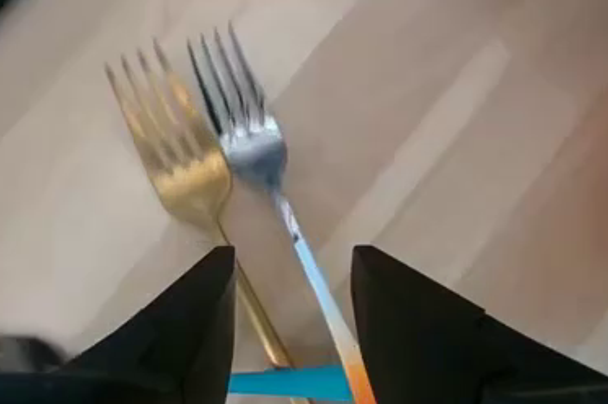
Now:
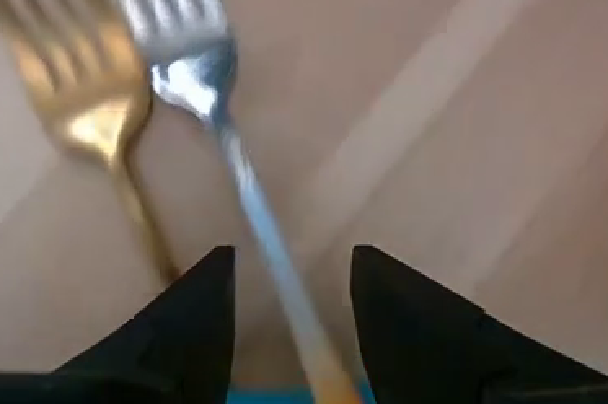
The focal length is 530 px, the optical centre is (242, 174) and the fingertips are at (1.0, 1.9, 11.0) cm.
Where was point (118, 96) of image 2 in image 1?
[210, 178]
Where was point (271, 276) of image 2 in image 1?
[315, 296]
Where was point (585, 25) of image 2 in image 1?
[519, 118]
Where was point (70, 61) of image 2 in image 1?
[179, 158]
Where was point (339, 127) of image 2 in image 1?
[356, 194]
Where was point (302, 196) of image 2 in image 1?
[332, 242]
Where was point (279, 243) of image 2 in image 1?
[318, 272]
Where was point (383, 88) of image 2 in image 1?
[385, 167]
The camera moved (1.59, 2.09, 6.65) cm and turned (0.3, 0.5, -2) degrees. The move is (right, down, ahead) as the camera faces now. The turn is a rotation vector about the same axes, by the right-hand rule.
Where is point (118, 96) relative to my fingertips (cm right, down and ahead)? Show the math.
Same point in image 1: (210, 178)
Lens distortion: small
Without the rotation = (210, 178) rotated by (-0.3, -0.5, 2) degrees = (205, 180)
Parallax in x = 205 - 118 = 87 px
Pixels from centre = 205 - 242 = -37 px
Depth = (focal length * move right - pixels from centre * move ahead) / parallax = (530 * 1.59 - (-37) * 6.65) / 87 = (842.7 - (-246.05)) / 87 = 1088.75 / 87 = 12.5 cm
Right of the camera = (x - centre x) * depth / focal length = (118 - 242) * 12.5 / 530 = -2.9 cm
Down from the camera = (y - centre y) * depth / focal length = (96 - 174) * 12.5 / 530 = -1.8 cm
Offset = (right, down, depth) - fingertips = (-2.9, -1.8, 12.5) - (1.0, 1.9, 11.0) = (-3.9, -3.7, 1.5) cm
If I closed now, would that point be between the fingertips? no
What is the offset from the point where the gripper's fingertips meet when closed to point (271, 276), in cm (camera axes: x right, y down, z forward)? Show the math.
Same point in image 1: (315, 296)
Lens distortion: small
Without the rotation = (315, 296) rotated by (-0.3, -0.5, 2) degrees = (306, 301)
Parallax in x = 306 - 271 = 35 px
Pixels from centre = 306 - 242 = 64 px
Depth = (focal length * move right - pixels from centre * move ahead) / parallax = (530 * 1.59 - 64 * 6.65) / 35 = (842.7 - 425.6) / 35 = 417.1 / 35 = 11.9 cm
Right of the camera = (x - centre x) * depth / focal length = (271 - 242) * 11.9 / 530 = 0.7 cm
Down from the camera = (y - centre y) * depth / focal length = (276 - 174) * 11.9 / 530 = 2.3 cm
Offset = (right, down, depth) - fingertips = (0.7, 2.3, 11.9) - (1.0, 1.9, 11.0) = (-0.3, 0.4, 0.9) cm
If I closed now, would that point be between the fingertips? maybe
